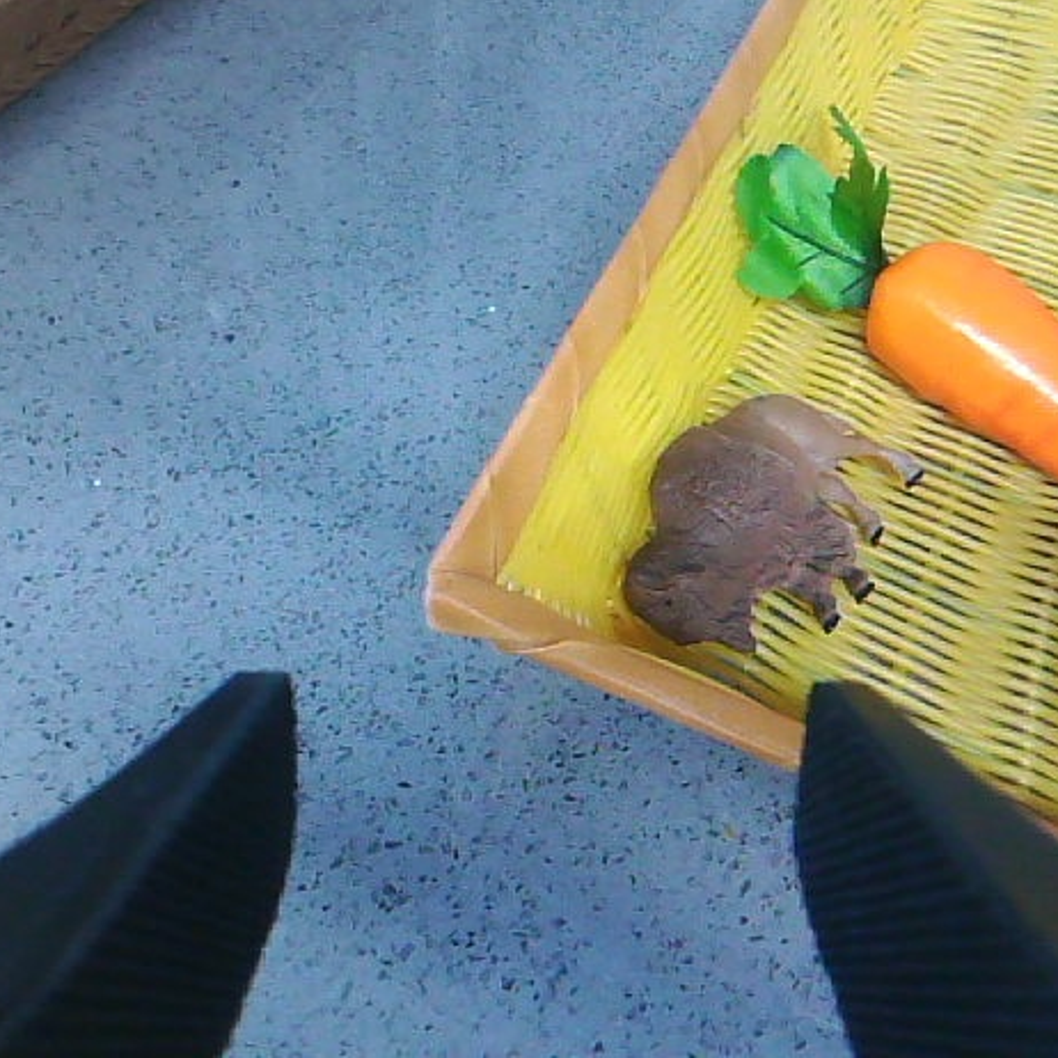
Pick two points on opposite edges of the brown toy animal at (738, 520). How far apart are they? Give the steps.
Real span ≈ 5.8 cm
Endpoints: (653, 483), (869, 578)
Span in pixels = √((869 − 653)² + (578 − 483)²) = 236 px
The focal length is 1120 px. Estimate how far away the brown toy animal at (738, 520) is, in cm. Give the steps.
Depth = focal length × real span / span in pixels = 1120 × 5.8 / 236 = 27.5 cm
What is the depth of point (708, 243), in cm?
31.6
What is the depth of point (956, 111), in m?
0.428
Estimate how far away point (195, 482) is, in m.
0.328
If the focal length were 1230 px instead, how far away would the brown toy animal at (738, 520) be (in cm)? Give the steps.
Depth = focal length × real span / span in pixels = 1230 × 5.8 / 236 = 30.2 cm
